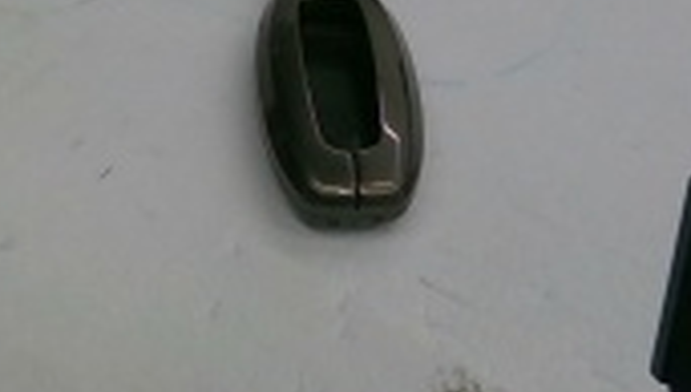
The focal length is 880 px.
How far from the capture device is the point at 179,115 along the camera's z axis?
0.238 m

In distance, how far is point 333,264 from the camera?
20.7 cm

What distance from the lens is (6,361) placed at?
0.590 feet

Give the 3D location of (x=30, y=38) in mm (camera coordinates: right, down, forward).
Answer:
(-97, -49, 258)

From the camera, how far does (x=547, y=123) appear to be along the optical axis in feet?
0.810

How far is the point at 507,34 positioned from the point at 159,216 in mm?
122

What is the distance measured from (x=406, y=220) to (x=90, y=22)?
4.75 inches

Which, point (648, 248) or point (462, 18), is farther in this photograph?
point (462, 18)

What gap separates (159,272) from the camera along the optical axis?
20.0 cm

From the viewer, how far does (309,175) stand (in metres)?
0.206

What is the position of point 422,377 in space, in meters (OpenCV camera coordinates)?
(0.015, 0.037, 0.188)

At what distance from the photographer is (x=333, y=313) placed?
197 millimetres

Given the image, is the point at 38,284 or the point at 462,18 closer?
the point at 38,284

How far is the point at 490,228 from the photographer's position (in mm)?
219

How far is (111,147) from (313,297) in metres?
0.071

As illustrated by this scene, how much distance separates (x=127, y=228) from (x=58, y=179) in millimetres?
26

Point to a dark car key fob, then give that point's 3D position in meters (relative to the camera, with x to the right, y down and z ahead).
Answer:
(337, 99), at (-0.003, -0.025, 0.228)
